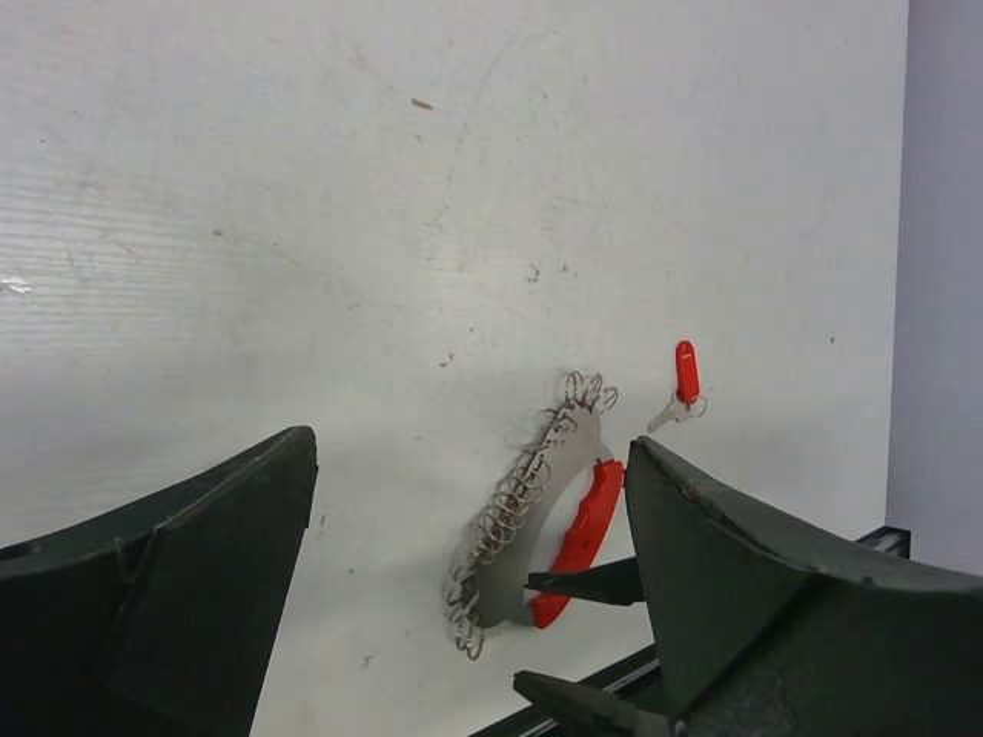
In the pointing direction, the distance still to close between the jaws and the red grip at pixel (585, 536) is 3.4 inches.
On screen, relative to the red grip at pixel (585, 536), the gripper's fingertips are higher.
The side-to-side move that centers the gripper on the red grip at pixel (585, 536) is 2.6 inches to the right.
